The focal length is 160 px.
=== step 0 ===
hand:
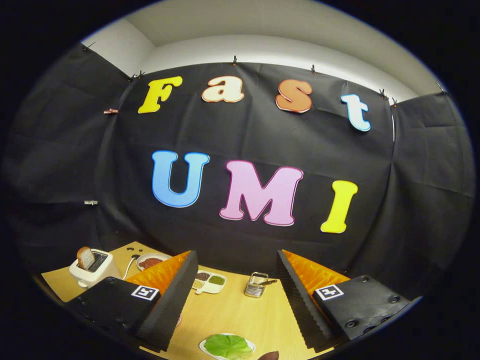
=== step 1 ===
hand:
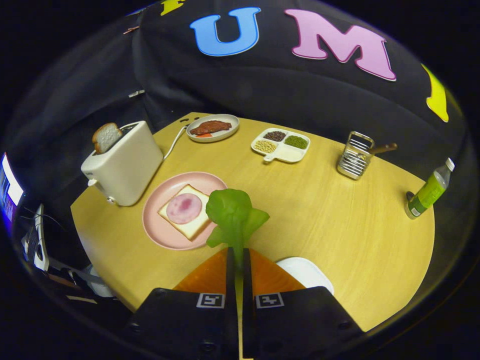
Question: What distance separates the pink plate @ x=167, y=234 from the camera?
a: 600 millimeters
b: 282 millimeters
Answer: b

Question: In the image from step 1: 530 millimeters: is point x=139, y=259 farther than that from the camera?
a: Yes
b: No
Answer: b

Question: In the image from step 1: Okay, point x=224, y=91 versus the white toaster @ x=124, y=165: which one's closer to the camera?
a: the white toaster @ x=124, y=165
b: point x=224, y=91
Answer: a

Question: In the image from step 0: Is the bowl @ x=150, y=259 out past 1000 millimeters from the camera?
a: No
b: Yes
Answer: a

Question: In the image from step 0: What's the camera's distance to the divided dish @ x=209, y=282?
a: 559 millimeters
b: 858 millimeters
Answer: a

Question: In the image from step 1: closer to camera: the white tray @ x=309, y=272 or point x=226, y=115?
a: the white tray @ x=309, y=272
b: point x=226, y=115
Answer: a

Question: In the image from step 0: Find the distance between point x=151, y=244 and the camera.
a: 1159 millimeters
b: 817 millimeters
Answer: b

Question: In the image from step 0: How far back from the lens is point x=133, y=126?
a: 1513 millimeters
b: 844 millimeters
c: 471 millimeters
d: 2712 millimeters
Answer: b

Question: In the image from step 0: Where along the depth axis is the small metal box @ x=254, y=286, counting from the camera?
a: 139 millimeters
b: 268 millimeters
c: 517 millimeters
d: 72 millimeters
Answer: c

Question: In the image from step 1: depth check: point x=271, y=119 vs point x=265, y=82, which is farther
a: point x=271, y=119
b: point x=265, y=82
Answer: a

